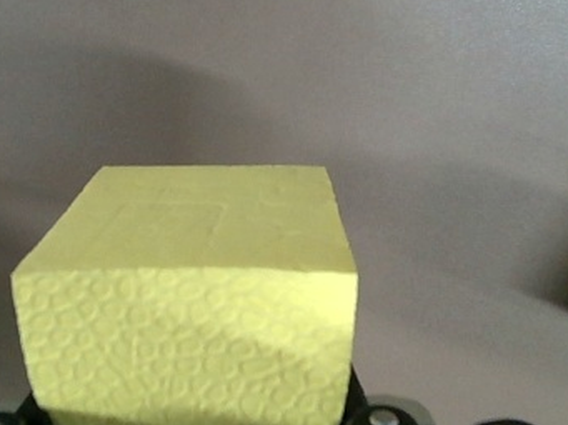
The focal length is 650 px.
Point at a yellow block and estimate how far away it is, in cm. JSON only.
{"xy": [187, 300], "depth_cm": 11.1}
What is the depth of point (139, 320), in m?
0.112
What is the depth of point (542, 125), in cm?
25.0
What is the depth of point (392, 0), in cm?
24.5
